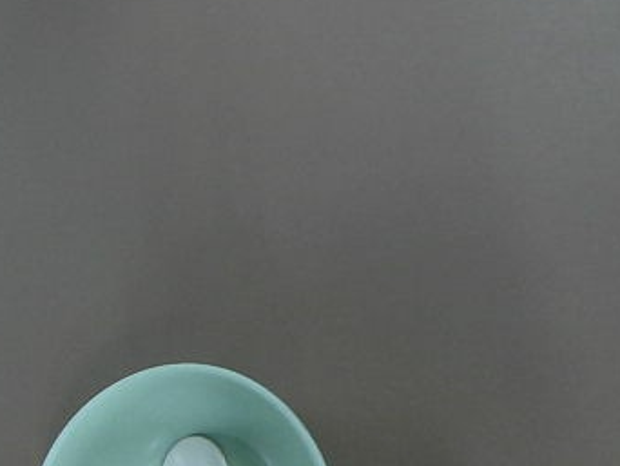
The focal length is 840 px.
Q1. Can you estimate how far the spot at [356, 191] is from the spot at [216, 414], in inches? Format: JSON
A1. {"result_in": 5.0}

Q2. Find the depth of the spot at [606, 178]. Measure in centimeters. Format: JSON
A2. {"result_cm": 38.6}

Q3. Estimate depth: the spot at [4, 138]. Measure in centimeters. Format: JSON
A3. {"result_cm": 48.4}

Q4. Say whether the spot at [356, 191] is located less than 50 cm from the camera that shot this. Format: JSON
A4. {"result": true}

